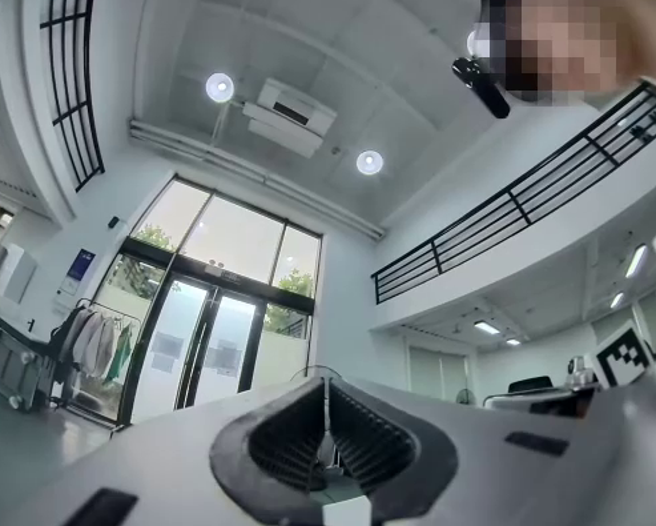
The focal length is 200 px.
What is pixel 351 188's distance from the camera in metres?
5.378

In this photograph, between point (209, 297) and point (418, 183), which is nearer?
point (209, 297)

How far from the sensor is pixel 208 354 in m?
2.581

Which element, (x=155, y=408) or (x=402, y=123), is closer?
(x=155, y=408)

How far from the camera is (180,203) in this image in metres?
3.496

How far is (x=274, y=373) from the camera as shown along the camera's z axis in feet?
9.685

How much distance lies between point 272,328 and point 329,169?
4065 mm

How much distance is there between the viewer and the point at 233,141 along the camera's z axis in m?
4.285

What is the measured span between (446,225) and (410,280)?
126.9 centimetres

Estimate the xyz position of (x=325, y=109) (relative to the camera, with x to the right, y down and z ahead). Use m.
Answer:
(-0.038, -2.910, 3.316)

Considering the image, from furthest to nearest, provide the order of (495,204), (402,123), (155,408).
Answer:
(402,123) > (495,204) > (155,408)

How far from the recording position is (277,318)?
3462 mm

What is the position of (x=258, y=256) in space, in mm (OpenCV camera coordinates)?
(-1380, -141, 3869)

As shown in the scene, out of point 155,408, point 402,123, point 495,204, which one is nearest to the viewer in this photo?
point 155,408

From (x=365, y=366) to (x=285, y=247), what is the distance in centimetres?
299.4

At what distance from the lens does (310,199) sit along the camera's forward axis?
14.888 ft

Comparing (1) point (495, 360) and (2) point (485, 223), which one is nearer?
(2) point (485, 223)

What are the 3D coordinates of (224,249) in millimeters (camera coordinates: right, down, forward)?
(-1975, -271, 3557)

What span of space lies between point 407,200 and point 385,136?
1.608 m

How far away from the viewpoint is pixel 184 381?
2219mm

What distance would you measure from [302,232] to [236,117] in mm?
3148

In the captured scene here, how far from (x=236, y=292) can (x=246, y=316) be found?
0.456 metres

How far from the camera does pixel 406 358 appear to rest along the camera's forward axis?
4157 mm
